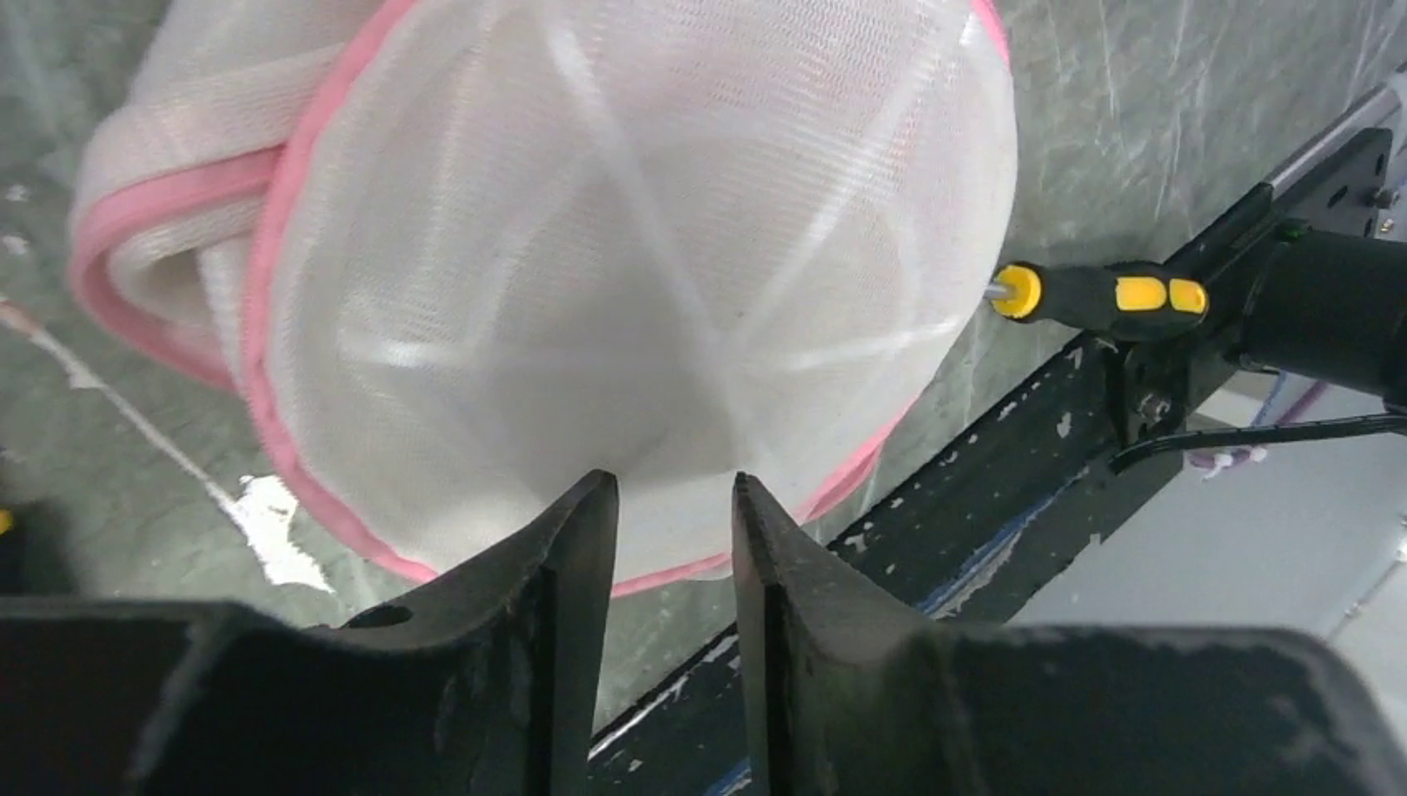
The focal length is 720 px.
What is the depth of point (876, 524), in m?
0.263
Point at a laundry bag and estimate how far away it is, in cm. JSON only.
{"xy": [618, 252], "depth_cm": 12.3}
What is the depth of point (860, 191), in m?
0.135
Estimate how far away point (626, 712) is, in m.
0.236
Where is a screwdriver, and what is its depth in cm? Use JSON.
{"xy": [1125, 299], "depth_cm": 25.1}
